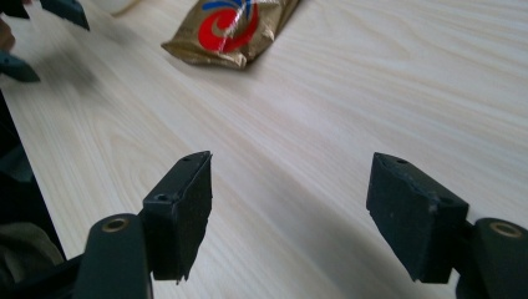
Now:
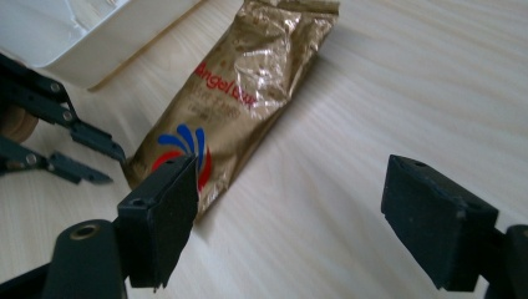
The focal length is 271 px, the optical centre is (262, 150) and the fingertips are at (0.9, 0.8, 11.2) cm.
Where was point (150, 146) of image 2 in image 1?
[194, 13]
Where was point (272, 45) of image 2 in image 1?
out of view
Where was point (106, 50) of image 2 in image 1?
out of view
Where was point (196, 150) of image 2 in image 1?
[243, 2]
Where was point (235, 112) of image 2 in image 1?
out of view
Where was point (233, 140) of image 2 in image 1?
out of view
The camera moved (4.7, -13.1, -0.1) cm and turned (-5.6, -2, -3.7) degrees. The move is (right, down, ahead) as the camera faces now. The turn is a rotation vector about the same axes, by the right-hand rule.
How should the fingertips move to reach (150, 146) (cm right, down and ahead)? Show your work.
In image 1: (194, 13)
Lens distortion: small
With the camera's turn undone = (194, 13) rotated by (5.6, 2, 3.7) degrees = (211, -25)
Shift in y = -25 − 146 = -171 px
Pixels from centre = -25 − 150 = -175 px
Depth = (focal length × move down − pixels from centre × move ahead) / shift = (271 × (-13.1) − (-175) × (-0.1)) / (-171) = (-3550.1 − 17.5) / (-171) = -3567.6 / (-171) = 20.9 cm
Right of the camera = (x − centre x) × depth / focal length = (150 − 262) × 20.9 / 271 = -8.6 cm
Down from the camera = (y − centre y) × depth / focal length = (146 − 150) × 20.9 / 271 = -0.3 cm
Offset = (right, down, depth) − fingertips = (-8.6, -0.3, 20.9) − (0.9, 0.8, 11.2) = (-9.5, -1.1, 9.7) cm
Would closing now pinch that exact spot? no
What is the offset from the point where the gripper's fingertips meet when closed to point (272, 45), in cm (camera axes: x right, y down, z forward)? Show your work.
In image 1: out of view, so can't triangulate
Estimated depth ≈ 20.3 cm
Right of the camera = (x − centre x) × depth / focal length = (272 − 262) × 20.3 / 271 = 0.7 cm
Down from the camera = (y − centre y) × depth / focal length = (45 − 150) × 20.3 / 271 = -7.9 cm
Offset = (right, down, depth) − fingertips = (0.7, -7.9, 20.3) − (0.9, 0.8, 11.2) = (-0.2, -8.7, 9.1) cm
Would closing now pinch that exact spot? no
